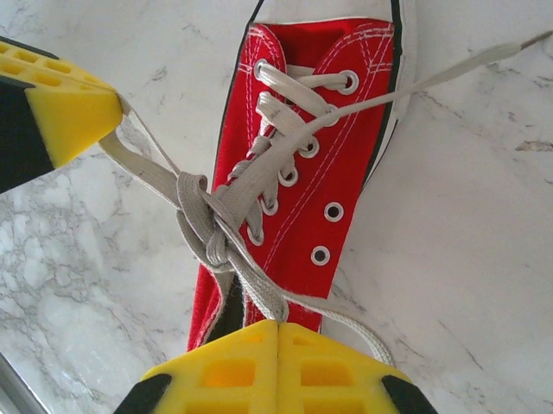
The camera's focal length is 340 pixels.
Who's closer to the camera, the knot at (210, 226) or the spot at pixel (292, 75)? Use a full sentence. Out of the knot at (210, 226) and the spot at pixel (292, 75), closest to the camera is the knot at (210, 226).
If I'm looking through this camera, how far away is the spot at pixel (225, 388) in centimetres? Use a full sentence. Along the camera's viewing axis, the spot at pixel (225, 388) is 6.1 cm out.
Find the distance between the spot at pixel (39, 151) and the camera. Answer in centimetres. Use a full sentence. From the lens, the spot at pixel (39, 151) is about 14.0 cm away.
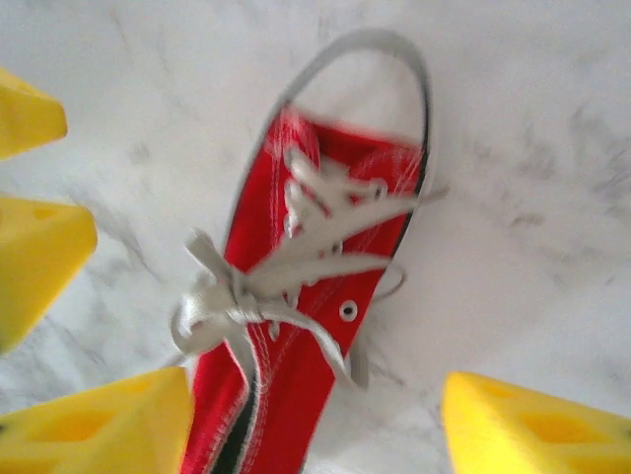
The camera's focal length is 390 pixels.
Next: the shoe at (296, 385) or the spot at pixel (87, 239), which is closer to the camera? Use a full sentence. Of the two, the shoe at (296, 385) and the spot at pixel (87, 239), the one nearest the camera is the spot at pixel (87, 239).
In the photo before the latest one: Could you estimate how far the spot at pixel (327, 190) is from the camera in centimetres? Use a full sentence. The z-distance from the camera to the spot at pixel (327, 190) is 14.2 cm.
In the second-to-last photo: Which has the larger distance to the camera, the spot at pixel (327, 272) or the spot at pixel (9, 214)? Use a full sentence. Of the spot at pixel (327, 272) and the spot at pixel (9, 214), the more remote from the camera is the spot at pixel (9, 214).
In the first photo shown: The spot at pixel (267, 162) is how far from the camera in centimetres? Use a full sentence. By my estimate, the spot at pixel (267, 162) is 13.2 cm from the camera.
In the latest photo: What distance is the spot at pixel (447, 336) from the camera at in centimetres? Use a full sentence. Along the camera's viewing axis, the spot at pixel (447, 336) is 20.3 cm out.
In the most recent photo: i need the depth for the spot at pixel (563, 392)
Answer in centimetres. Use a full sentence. The z-distance from the camera to the spot at pixel (563, 392) is 19.1 cm.
